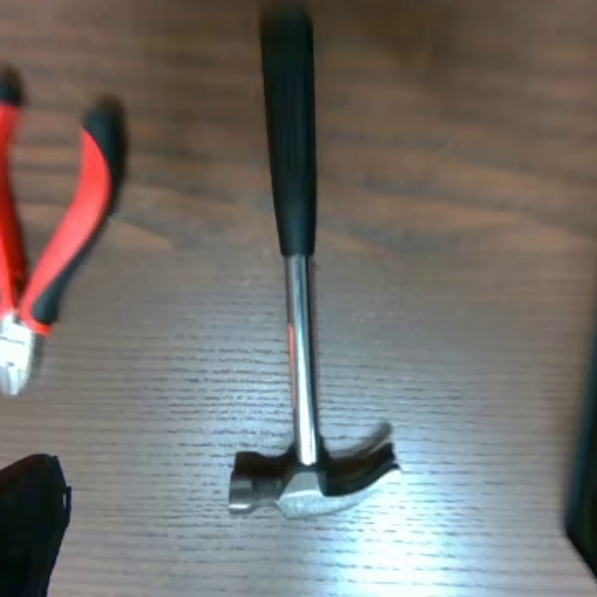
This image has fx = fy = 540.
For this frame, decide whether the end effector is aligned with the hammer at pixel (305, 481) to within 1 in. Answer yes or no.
No
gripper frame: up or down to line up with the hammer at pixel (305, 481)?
Down
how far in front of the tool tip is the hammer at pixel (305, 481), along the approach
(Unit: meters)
0.082 m
